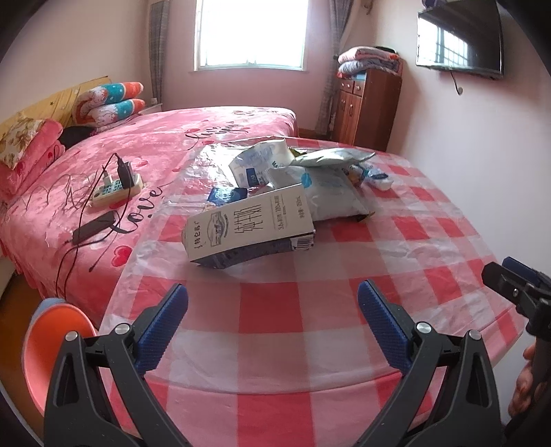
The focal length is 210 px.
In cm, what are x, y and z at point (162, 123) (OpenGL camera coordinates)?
(-73.8, 68.0, -116.6)

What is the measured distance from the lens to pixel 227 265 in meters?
0.211

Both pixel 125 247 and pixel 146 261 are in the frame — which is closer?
pixel 146 261

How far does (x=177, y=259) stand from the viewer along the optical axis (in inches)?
8.86

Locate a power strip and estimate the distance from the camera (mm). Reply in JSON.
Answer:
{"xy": [117, 187], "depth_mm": 503}

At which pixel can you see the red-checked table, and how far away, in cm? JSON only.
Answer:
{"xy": [276, 309], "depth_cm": 18.6}

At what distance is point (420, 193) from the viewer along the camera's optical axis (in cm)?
37.9

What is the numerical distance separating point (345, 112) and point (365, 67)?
632 mm

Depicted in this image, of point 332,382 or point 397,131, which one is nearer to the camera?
point 332,382

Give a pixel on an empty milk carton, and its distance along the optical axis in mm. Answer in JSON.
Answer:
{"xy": [247, 230], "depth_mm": 196}

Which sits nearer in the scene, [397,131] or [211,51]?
[397,131]

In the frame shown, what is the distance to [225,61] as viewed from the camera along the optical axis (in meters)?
2.122

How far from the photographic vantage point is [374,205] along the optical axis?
1.074ft

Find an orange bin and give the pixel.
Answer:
(54, 347)

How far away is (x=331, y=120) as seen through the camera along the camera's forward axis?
2.310 metres

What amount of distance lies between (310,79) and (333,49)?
51.9cm

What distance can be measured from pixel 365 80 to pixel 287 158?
4.981 ft

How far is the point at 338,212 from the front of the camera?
0.254 meters

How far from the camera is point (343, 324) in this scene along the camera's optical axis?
6.82 inches

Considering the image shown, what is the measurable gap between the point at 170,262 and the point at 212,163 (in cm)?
27.0

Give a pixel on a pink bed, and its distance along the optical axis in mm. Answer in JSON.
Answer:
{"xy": [138, 165], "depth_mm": 664}
